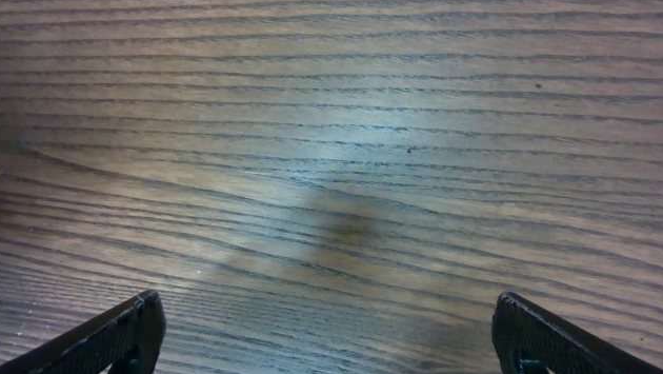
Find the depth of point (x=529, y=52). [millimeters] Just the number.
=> 156
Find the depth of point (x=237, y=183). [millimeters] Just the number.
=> 156
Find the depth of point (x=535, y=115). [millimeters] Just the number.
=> 155
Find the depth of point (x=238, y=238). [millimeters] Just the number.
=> 155
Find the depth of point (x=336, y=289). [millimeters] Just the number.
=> 153
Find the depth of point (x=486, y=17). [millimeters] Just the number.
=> 158
